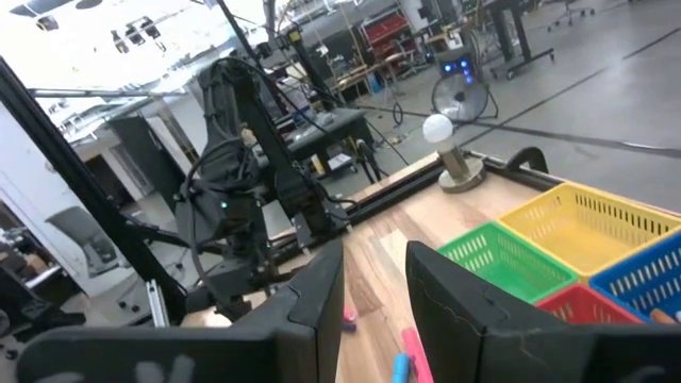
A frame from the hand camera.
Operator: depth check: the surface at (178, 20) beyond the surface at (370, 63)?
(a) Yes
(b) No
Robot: b
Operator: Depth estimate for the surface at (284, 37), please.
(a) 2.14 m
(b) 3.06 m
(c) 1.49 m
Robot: c
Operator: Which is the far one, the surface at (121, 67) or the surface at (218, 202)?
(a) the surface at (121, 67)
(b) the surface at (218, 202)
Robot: a
